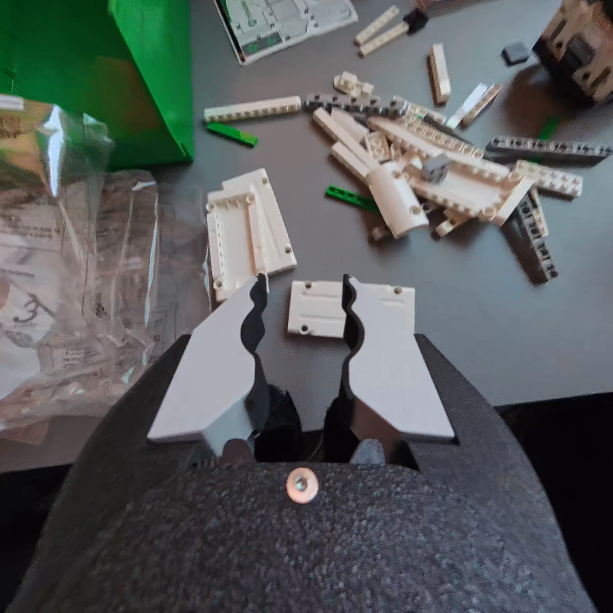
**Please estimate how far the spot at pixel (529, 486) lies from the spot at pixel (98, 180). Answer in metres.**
That's roughly 0.231 metres.

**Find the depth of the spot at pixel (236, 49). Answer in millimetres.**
Its depth is about 245 millimetres.

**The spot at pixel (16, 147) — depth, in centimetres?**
That's 12.6 centimetres.

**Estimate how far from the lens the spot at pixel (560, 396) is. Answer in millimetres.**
Approximately 168 millimetres.

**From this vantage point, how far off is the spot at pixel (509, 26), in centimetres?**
It's roughly 22.4 centimetres from the lens.

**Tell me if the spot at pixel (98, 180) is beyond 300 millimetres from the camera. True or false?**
false

